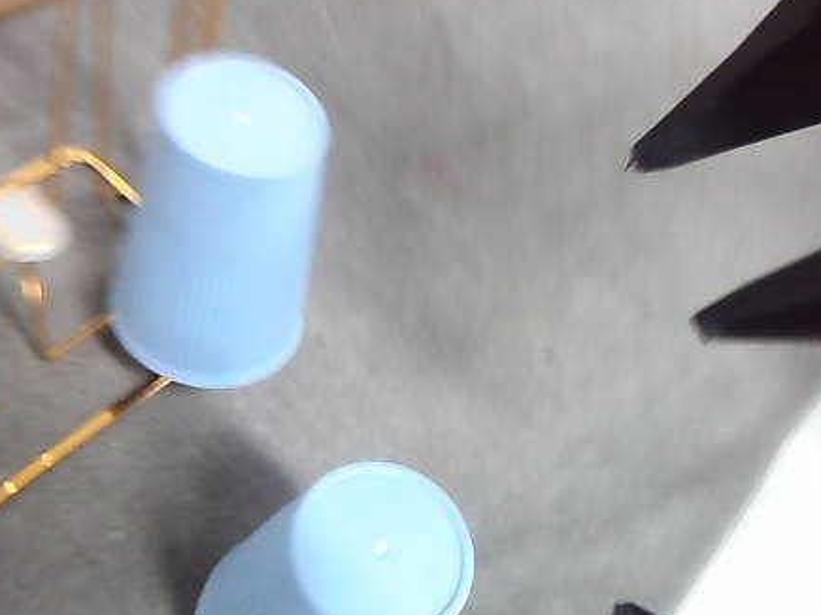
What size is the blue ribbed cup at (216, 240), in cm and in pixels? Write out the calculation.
Real span: about 12.8 cm
Edges: (195, 386), (243, 55)
Span in pixels = sqrt((243 - 195)^2 + (386 - 55)^2) = 334 px
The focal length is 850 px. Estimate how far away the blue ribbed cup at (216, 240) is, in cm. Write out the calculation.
Depth = focal length * real span / span in pixels = 850 * 12.8 / 334 = 32.6 cm
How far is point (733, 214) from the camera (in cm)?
54.8
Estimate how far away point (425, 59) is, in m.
0.54
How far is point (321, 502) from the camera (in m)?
0.22
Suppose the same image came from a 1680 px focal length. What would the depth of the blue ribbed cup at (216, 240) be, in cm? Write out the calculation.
Depth = focal length * real span / span in pixels = 1680 * 12.8 / 334 = 64.4 cm
